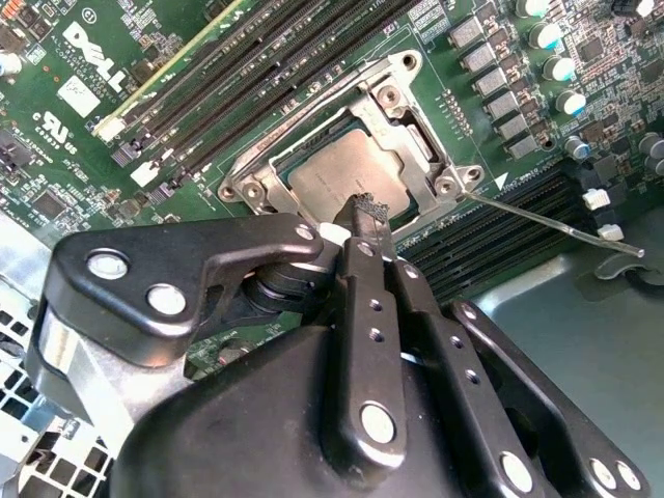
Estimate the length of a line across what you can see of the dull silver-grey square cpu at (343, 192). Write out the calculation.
Physical size ≈ 4.5 cm
Endpoints: (310, 213), (399, 157)
Apparent size = sqrt((399 - 310)^2 + (213 - 157)^2) = 105 px
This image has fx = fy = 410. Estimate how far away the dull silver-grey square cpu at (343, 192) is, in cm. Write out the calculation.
Distance = focal length * physical size / apparent size = 410 * 4.5 / 105 = 17.6 cm
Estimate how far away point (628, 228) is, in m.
0.19
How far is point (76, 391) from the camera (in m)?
0.08
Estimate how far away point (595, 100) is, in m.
0.16
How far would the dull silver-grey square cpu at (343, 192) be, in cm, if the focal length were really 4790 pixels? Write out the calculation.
Distance = focal length * physical size / apparent size = 4790 * 4.5 / 105 = 205.3 cm
